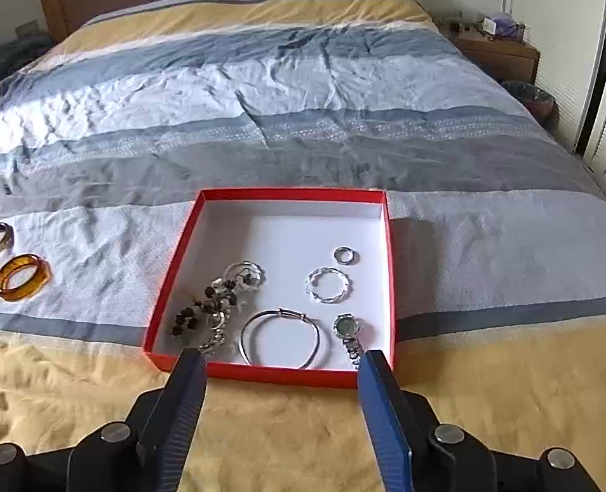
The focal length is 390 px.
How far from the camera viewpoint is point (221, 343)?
33.7 cm

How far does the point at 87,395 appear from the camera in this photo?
11.63 inches

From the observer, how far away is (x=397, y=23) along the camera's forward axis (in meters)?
1.145

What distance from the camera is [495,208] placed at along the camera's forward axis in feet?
1.445

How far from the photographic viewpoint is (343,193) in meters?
0.415

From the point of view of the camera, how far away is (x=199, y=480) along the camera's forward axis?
0.814ft

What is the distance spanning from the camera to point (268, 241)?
16.52 inches

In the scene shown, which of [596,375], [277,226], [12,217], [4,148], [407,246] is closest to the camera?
[596,375]

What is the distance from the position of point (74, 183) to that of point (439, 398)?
1.915 feet

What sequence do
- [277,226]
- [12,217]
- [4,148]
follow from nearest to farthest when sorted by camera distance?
[277,226], [12,217], [4,148]

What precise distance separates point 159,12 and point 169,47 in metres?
0.359

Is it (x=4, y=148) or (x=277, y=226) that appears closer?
(x=277, y=226)

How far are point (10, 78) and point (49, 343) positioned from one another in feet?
4.678

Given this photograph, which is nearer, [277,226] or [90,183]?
[277,226]

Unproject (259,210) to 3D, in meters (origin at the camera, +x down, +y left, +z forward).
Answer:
(-0.040, 0.049, 0.439)

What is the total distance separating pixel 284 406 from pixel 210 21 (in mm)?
1346

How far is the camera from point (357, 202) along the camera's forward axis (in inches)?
16.50

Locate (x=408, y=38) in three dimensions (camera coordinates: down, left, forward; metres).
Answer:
(-0.619, -0.321, 1.022)

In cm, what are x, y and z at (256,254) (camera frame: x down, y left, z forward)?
(0.9, 4.9, 40.8)

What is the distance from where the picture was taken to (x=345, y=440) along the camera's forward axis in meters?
0.265

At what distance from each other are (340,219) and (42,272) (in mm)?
369

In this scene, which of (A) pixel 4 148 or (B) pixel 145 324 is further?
(A) pixel 4 148

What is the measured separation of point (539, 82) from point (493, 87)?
1.008 meters
